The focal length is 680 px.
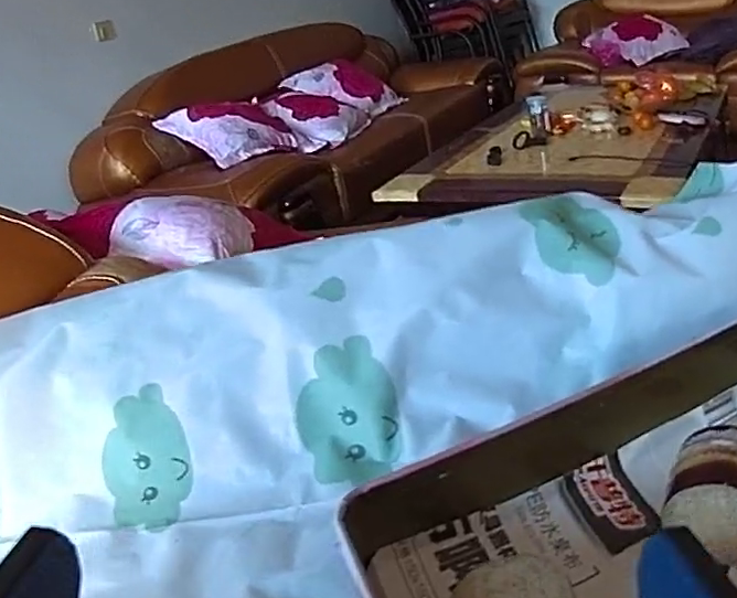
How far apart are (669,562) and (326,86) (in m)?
3.039

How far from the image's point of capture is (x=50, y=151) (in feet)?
7.965

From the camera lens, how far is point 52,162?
243.7cm

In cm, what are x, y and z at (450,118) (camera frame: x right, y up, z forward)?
(37.5, 82.6, 299.8)

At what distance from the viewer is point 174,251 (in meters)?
1.275

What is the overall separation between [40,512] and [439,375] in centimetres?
18.9

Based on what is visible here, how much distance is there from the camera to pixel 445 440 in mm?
260

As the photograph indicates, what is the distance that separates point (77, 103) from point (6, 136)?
0.365m

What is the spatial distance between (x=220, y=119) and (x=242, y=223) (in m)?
1.116

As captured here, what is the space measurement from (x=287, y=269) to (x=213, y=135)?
86.03 inches

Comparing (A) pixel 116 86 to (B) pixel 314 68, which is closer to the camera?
(A) pixel 116 86

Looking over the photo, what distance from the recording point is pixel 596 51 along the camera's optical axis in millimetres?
3268

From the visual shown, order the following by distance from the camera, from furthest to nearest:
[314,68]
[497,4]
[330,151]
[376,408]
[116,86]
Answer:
1. [497,4]
2. [314,68]
3. [116,86]
4. [330,151]
5. [376,408]

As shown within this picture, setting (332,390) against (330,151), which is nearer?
(332,390)

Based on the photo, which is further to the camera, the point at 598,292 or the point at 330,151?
the point at 330,151

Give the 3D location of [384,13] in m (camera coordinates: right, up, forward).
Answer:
(0.111, 1.889, 4.190)

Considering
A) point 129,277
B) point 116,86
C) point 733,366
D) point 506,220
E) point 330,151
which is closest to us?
point 733,366

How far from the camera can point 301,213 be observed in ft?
7.191

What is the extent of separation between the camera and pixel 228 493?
0.866 feet

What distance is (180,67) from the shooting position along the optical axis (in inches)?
106.34

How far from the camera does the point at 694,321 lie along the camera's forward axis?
10.07 inches

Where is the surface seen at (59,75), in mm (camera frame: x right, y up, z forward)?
(-1240, 919, 2423)

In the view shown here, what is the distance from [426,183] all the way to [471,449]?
155.3cm
